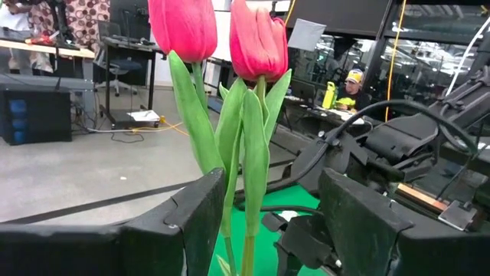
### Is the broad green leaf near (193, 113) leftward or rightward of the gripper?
Confirmed: left.

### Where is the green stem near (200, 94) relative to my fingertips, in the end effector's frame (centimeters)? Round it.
Measured from the fingertips in the gripper's own frame, the green stem near (200, 94) lies 4 centimeters to the left, 3 centimeters up and 4 centimeters forward.

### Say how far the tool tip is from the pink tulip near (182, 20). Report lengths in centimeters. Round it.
9 centimeters.

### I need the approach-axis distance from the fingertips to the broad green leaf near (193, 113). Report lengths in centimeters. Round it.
The broad green leaf near (193, 113): 3 centimeters.

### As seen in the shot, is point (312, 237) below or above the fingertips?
Point (312, 237) appears below the fingertips in the shot.

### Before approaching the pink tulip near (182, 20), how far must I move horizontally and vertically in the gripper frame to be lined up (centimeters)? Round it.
Move 4 centimeters to the left and 7 centimeters up.

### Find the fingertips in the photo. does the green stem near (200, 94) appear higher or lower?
In the photo, the green stem near (200, 94) appears higher than the fingertips.

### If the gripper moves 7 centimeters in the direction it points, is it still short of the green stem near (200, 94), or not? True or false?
false

